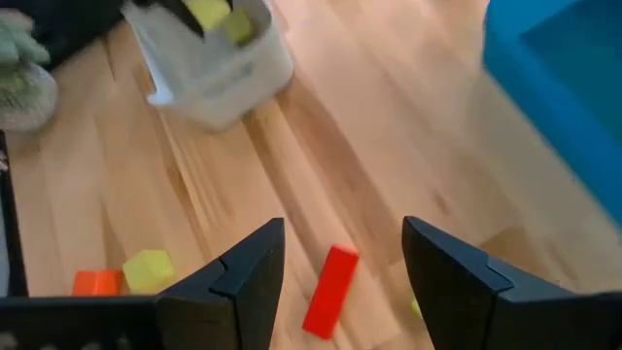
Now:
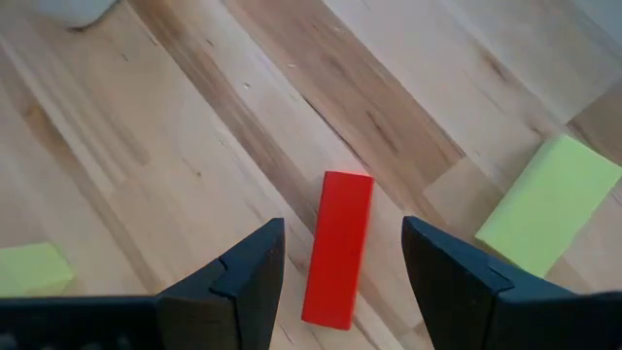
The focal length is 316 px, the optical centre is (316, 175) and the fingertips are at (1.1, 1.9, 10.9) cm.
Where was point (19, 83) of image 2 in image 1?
[171, 156]
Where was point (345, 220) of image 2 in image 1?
[337, 274]
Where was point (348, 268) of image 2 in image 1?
[336, 302]
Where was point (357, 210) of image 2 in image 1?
[346, 269]
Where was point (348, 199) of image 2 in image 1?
[341, 263]
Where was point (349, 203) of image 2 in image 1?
[341, 266]
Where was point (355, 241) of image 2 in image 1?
[340, 288]
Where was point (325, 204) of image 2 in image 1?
[328, 263]
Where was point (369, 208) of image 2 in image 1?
[353, 271]
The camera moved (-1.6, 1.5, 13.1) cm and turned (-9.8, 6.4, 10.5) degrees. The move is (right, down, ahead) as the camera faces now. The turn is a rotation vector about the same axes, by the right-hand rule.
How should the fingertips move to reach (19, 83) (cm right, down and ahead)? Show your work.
In image 1: (171, 156)
Lens distortion: small
With the camera's turn undone = (171, 156) rotated by (9.8, -6.4, -10.5) degrees = (116, 131)
Parallax in x = 116 - 19 = 97 px
Pixels from centre = 116 - 316 = -200 px
Depth = (focal length * move right - pixels from centre * move ahead) / parallax = (316 * (-1.6) - (-200) * 13.1) / 97 = (-505.6 - (-2620)) / 97 = 2114.4 / 97 = 21.8 cm
Right of the camera ≈ -20.7 cm
Down from the camera ≈ -6.5 cm
Offset = (right, down, depth) - fingertips = (-20.7, -6.5, 21.8) - (1.1, 1.9, 10.9) = (-21.8, -8.4, 10.9) cm
Between the fingers? no
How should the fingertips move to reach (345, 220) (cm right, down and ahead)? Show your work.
In image 1: (337, 274)
Lens distortion: small
With the camera's turn undone = (337, 274) rotated by (9.8, -6.4, -10.5) degrees = (314, 215)
Parallax in x = 314 - 345 = -31 px
Pixels from centre = 314 - 316 = -2 px
Depth = (focal length * move right - pixels from centre * move ahead) / parallax = (316 * (-1.6) - (-2) * 13.1) / (-31) = (-505.6 - (-26.2)) / (-31) = -479.4 / (-31) = 15.5 cm
Right of the camera = (x - centre x) * depth / focal length = (345 - 316) * 15.5 / 316 = 1.4 cm
Down from the camera = (y - centre y) * depth / focal length = (220 - 175) * 15.5 / 316 = 2.2 cm
Offset = (right, down, depth) - fingertips = (1.4, 2.2, 15.5) - (1.1, 1.9, 10.9) = (0.3, 0.3, 4.6) cm
Between the fingers? no
